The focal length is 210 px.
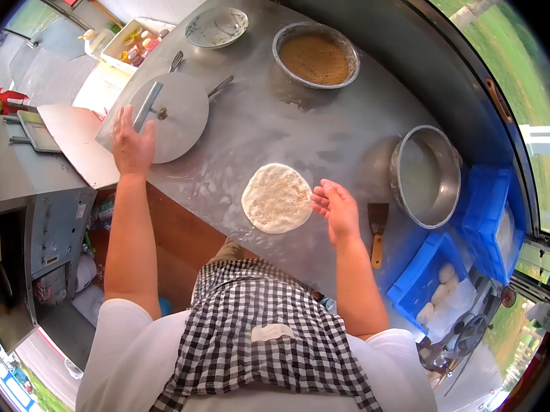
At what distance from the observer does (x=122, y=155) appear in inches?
12.03

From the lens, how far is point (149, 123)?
0.352 m

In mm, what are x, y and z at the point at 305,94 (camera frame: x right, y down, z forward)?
(83, -296, 502)

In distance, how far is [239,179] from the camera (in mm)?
510

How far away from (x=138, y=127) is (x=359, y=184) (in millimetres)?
563

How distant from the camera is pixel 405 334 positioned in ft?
0.880

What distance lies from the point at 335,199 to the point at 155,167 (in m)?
0.449

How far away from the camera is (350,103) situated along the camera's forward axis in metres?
0.521

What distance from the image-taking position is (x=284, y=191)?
514 mm

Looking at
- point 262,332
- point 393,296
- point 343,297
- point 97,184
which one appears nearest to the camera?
point 262,332

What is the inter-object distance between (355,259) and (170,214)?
1355 mm

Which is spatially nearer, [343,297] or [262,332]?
[262,332]

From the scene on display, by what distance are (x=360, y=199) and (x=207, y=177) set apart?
40.4 cm

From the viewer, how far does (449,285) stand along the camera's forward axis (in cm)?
61.5

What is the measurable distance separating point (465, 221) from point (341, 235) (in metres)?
0.581

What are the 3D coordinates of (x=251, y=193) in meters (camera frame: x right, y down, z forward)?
(-0.058, -0.030, 0.511)

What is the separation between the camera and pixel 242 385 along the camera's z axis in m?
0.127

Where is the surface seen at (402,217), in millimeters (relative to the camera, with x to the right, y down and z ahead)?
(389, 29, 562)

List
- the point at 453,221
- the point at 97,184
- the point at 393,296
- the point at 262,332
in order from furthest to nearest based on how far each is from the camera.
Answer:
the point at 97,184 > the point at 453,221 > the point at 393,296 > the point at 262,332

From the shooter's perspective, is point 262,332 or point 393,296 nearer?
point 262,332

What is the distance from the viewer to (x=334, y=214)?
15.69 inches

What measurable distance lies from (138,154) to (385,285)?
755 millimetres
